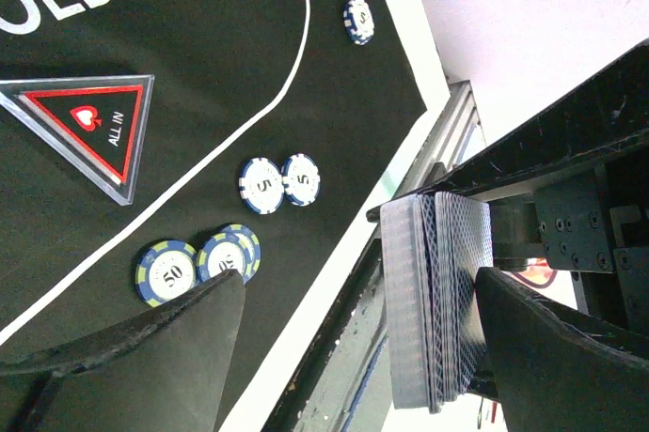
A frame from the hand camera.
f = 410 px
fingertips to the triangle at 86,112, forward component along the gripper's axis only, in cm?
8.1 cm.
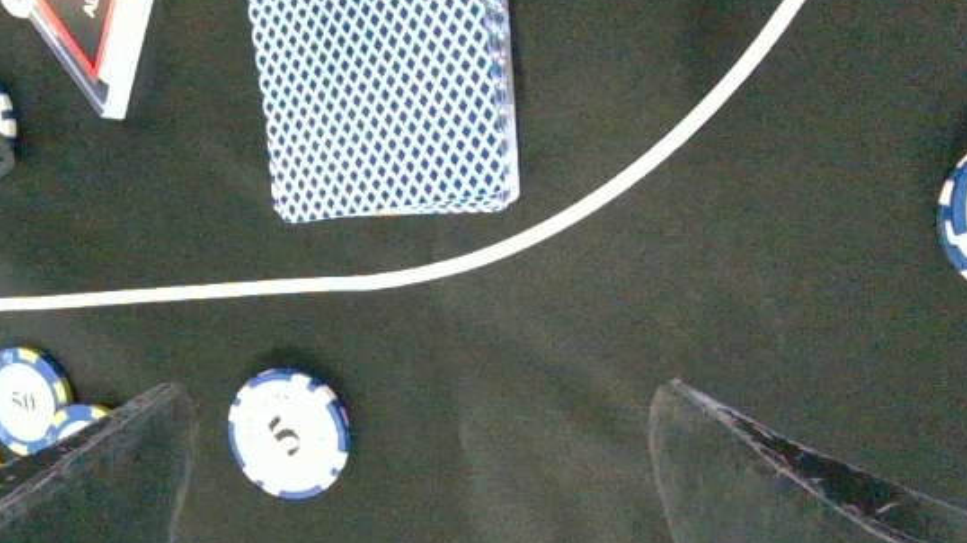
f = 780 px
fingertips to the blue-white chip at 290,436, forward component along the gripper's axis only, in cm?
3.9 cm.
